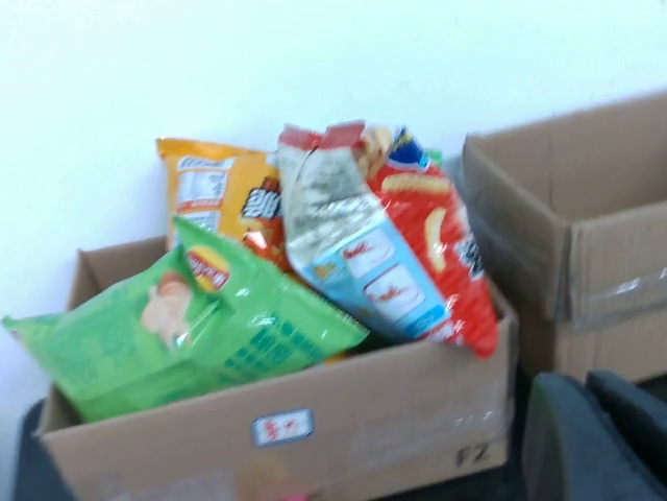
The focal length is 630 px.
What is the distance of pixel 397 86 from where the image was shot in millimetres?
555

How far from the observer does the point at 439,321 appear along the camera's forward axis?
1.307ft

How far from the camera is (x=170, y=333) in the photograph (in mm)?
373

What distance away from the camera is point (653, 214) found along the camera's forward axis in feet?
1.41

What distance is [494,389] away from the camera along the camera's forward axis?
0.43 meters

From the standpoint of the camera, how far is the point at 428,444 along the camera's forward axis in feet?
1.48

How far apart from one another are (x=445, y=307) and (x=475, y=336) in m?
0.03

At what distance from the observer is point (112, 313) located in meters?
0.39

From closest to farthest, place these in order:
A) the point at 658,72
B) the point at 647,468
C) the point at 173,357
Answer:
the point at 647,468, the point at 173,357, the point at 658,72

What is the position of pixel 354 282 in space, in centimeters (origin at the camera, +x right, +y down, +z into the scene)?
(1.7, 1.6, 42.3)

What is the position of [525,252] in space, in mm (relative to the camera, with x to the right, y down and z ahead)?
(152, -5, 488)

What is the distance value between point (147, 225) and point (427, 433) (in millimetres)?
301

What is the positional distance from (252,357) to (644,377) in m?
0.35

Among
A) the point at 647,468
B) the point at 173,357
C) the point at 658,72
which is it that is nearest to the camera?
the point at 647,468

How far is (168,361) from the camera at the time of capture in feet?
1.22

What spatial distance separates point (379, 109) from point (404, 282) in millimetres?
214

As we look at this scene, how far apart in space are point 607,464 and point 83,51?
0.49 metres

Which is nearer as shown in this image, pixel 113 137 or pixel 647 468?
pixel 647 468

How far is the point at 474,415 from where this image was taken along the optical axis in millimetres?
445

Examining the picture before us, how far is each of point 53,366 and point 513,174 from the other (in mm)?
422

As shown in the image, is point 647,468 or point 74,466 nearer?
point 647,468

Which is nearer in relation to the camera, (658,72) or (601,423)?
(601,423)

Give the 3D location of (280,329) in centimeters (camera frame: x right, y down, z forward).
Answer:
(-2.9, 4.2, 37.6)
